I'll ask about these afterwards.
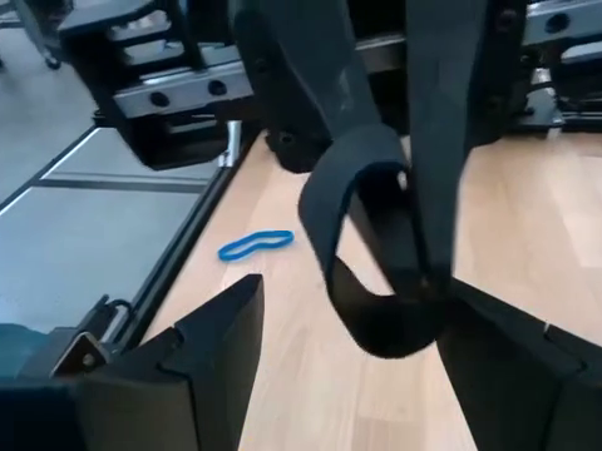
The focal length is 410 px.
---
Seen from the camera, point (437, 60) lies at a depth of 8.9 centimeters.
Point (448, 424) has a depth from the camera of 27.4 centimeters.
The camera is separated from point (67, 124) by 277.1 centimeters.
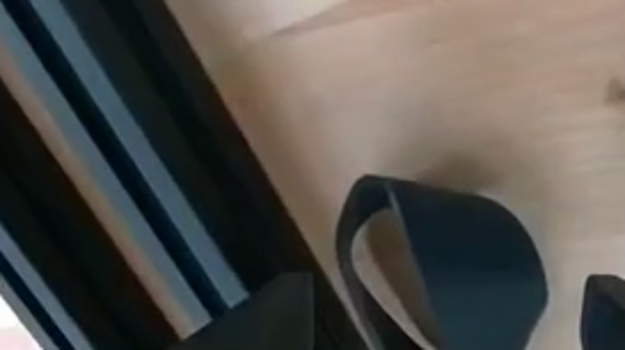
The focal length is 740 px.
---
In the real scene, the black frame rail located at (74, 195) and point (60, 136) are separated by 1.5 centimeters, point to point.
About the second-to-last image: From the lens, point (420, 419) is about 27.9 centimeters away.
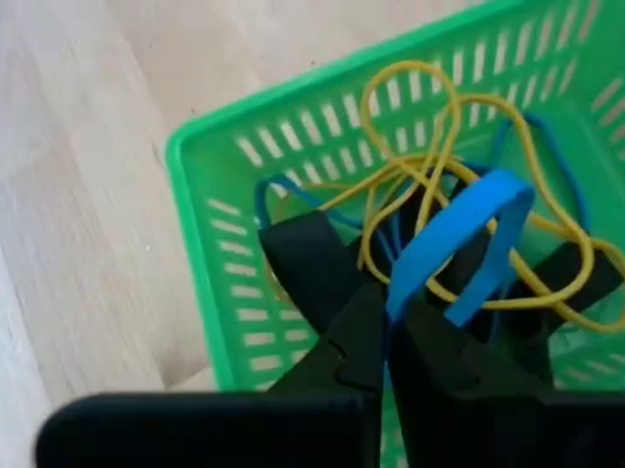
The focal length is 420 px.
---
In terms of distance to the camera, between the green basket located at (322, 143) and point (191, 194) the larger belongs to the green basket located at (322, 143).
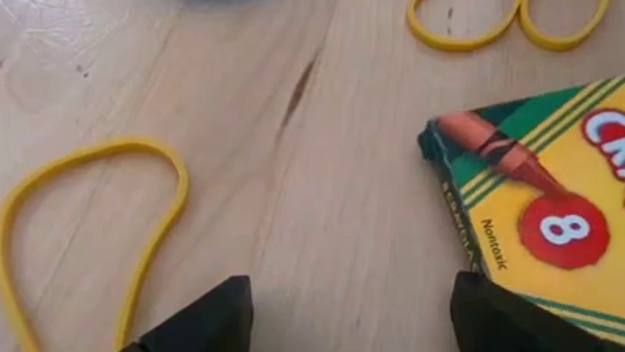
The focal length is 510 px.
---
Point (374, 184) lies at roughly 11.8 centimeters from the camera.
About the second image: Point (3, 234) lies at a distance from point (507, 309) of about 10.6 centimeters.
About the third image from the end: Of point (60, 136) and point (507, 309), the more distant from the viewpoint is point (60, 136).
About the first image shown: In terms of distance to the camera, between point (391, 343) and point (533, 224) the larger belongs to point (533, 224).
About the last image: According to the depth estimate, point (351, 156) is 12.1 centimeters from the camera.
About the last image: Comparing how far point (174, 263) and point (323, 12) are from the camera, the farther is point (323, 12).
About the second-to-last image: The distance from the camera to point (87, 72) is 21.6 centimeters.
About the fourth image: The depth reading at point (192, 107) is 12.8 centimeters.
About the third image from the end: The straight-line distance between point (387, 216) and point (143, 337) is 7.0 centimeters.
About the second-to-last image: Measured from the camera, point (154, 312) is 17.3 centimeters away.
